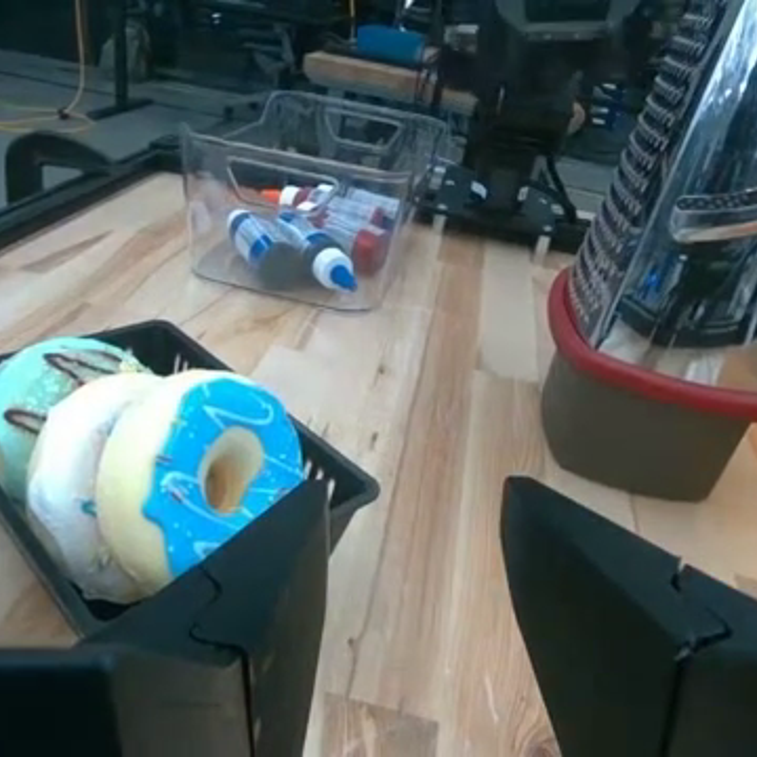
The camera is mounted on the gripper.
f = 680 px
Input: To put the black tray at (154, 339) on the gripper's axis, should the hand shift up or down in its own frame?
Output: Down.
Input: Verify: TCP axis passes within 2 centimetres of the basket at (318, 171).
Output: Nope.
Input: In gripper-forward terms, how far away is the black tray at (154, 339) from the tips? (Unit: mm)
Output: About 212 millimetres.
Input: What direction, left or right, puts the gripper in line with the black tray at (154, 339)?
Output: Left.
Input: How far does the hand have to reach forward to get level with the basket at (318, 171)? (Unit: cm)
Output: About 38.9 centimetres.
